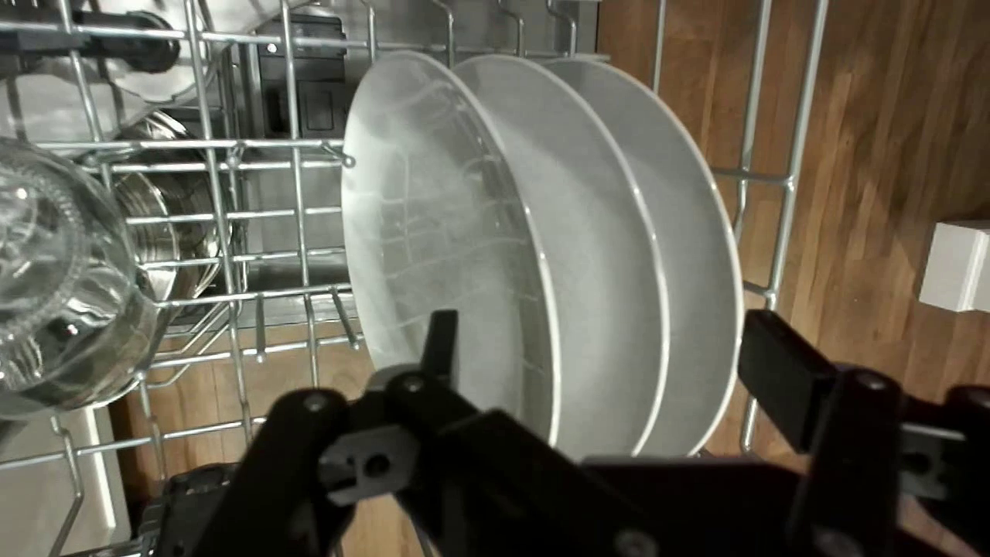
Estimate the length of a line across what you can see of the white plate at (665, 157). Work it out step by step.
Physical size ≈ 14.3 cm
Edge pixels: (619, 70), (710, 435)
Apparent size = √((710 − 619)² + (435 − 70)²) = 376 px
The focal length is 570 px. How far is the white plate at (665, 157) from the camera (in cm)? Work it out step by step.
Depth = focal length × physical size / apparent size = 570 × 14.3 / 376 = 21.7 cm
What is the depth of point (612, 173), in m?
0.194
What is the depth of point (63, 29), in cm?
23.9
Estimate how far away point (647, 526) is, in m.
0.072
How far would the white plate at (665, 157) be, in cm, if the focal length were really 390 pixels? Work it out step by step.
Depth = focal length × physical size / apparent size = 390 × 14.3 / 376 = 14.8 cm
